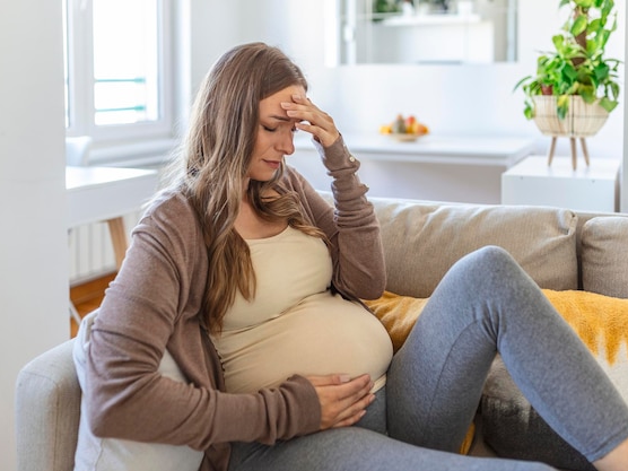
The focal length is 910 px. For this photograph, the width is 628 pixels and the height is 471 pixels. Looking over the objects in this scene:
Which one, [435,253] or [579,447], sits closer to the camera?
[579,447]

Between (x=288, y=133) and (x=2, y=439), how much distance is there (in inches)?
39.4

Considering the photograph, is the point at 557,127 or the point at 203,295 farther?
the point at 557,127

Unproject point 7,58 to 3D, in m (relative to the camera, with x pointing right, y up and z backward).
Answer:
(-0.65, 0.37, -1.93)

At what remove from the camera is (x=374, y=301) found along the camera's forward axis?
1.85 metres

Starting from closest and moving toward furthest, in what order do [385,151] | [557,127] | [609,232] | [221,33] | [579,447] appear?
[579,447]
[609,232]
[557,127]
[385,151]
[221,33]

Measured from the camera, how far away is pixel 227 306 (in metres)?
1.52

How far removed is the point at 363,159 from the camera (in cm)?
405

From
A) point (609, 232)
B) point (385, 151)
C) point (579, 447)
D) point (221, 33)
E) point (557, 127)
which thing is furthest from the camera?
point (221, 33)

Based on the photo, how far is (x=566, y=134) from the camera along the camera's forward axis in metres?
2.96

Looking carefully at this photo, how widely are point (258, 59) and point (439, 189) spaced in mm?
2751

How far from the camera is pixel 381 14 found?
443 centimetres

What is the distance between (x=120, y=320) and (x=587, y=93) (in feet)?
6.58

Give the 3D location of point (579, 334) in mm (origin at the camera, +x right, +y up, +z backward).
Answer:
(471, -176, -1604)

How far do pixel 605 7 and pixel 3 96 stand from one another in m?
1.75

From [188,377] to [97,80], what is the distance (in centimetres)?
270

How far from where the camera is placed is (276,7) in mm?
4581

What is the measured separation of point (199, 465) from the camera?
1.47m

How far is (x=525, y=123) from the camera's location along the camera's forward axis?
4.10m

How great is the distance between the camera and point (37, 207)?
2.05m

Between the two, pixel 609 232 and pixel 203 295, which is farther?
pixel 609 232

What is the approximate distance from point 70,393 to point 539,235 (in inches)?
38.5

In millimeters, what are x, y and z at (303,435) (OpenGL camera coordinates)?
(-17, -318, -1448)
